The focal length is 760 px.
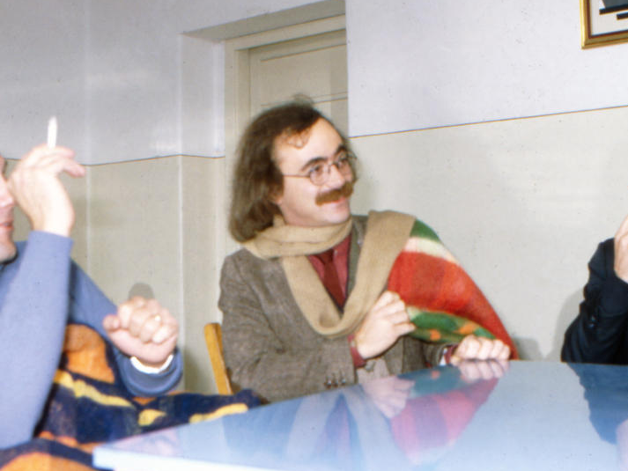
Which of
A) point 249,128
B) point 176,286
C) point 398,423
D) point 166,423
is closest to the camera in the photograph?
point 398,423

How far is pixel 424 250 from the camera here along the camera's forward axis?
1813mm

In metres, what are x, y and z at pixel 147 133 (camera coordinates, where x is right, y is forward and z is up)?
(-0.75, 3.48, 0.46)

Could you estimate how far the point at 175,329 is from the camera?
1306 millimetres

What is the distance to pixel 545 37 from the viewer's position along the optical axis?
248 centimetres

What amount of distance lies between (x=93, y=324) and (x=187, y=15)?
2325 millimetres

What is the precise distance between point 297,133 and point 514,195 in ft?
3.25

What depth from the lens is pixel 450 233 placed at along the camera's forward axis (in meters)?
2.67

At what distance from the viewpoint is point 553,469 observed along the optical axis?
2.18 ft

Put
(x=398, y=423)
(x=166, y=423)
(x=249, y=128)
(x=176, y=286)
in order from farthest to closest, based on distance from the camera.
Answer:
1. (x=176, y=286)
2. (x=249, y=128)
3. (x=166, y=423)
4. (x=398, y=423)

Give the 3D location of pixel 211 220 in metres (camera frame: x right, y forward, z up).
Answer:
(-0.47, 3.54, 0.07)

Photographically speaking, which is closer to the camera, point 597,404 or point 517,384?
point 597,404

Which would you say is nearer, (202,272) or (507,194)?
(507,194)

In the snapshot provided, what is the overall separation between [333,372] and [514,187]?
1.25 meters

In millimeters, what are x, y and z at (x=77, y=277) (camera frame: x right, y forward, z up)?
(-426, 1386, -76)

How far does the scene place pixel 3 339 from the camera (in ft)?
3.19

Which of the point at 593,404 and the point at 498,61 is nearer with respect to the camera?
the point at 593,404

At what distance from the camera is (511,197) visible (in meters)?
2.54

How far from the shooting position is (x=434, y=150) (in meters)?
2.69

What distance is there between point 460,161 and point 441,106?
0.21 m

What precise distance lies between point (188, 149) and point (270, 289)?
5.90 ft

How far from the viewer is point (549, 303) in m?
2.48

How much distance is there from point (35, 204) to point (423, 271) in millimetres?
945
